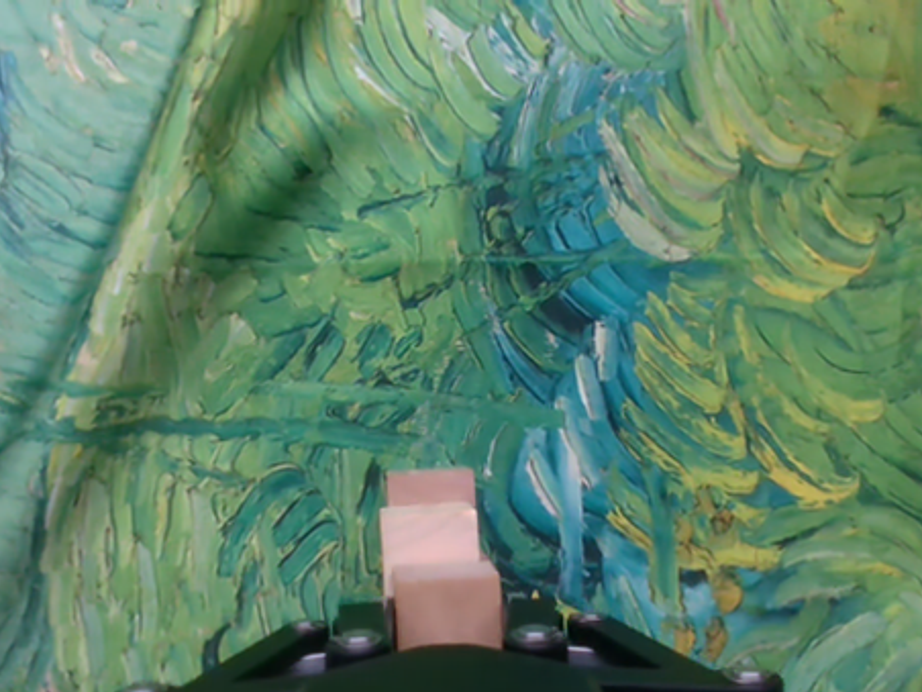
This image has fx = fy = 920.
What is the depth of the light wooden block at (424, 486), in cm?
31.4
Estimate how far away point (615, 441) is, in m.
0.350
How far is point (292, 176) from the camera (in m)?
0.342
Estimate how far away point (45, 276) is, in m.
0.333
